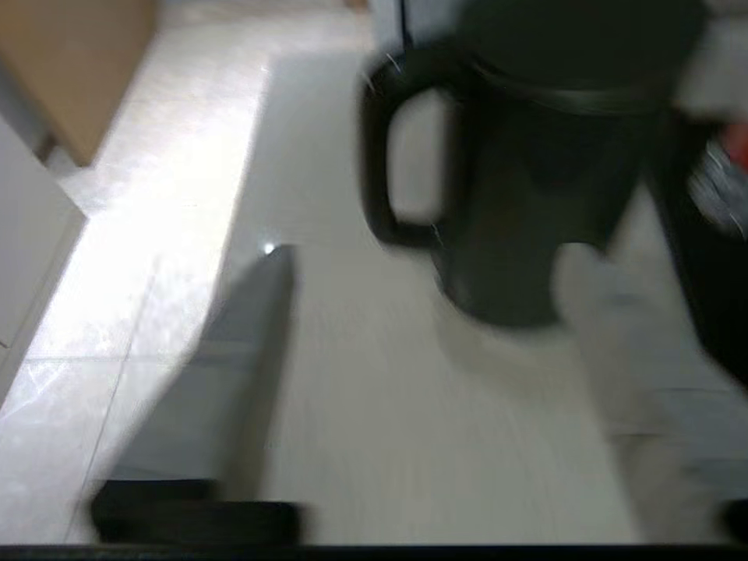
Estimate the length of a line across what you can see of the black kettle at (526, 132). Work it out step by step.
Real size ≈ 16.3 cm
Opposite edges: (375, 67), (638, 180)
Size in the image = √((638 - 375)² + (180 - 67)²) = 286 px
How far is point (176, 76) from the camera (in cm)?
227.3
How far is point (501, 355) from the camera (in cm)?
40.1
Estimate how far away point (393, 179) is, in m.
0.519
